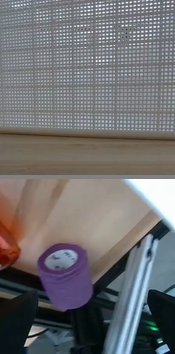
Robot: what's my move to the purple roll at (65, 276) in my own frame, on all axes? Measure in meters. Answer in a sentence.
In gripper coordinates, the offset from the fingertips to the purple roll at (65, 276) is 0.022 m left, 0.006 m up and 0.019 m forward.
